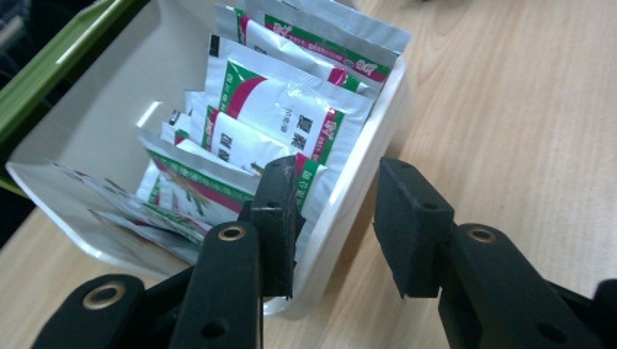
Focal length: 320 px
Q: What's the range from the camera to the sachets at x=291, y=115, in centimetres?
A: Estimated at 14.5 centimetres.
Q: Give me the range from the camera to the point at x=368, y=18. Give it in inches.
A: 5.0 inches.
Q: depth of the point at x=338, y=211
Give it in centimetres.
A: The depth is 12.3 centimetres.
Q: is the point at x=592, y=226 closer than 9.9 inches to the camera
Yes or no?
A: Yes
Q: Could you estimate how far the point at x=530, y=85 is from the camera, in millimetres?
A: About 172 millimetres.
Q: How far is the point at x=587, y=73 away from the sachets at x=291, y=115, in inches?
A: That's roughly 6.0 inches.
